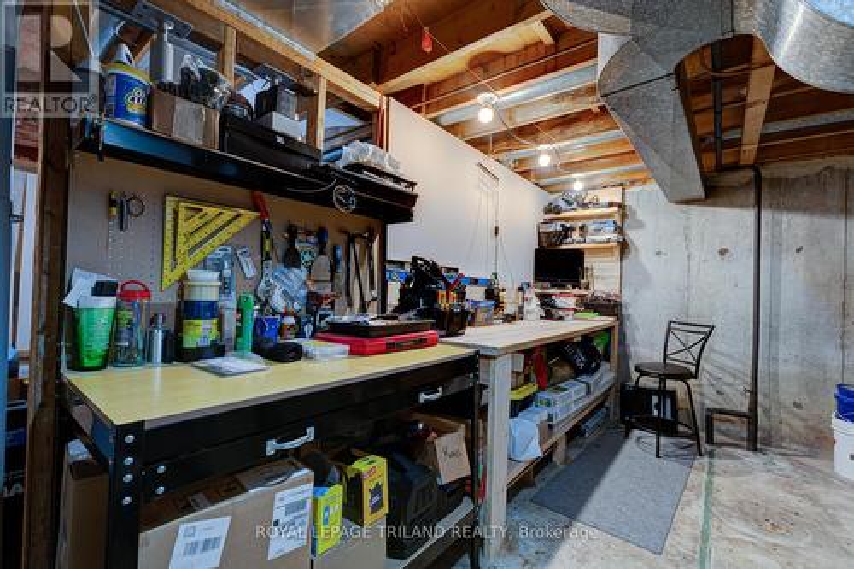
I'm curious how wide the green plastic container at column 94, row 330 is.
Answer: approximately 0.09 m
Ignore everything else; how wide is the plastic jug at column 130, row 323?
Answer: approximately 0.08 m
Give me the depth of the toolbox at column 383, row 342.
Answer: approximately 1.48 m
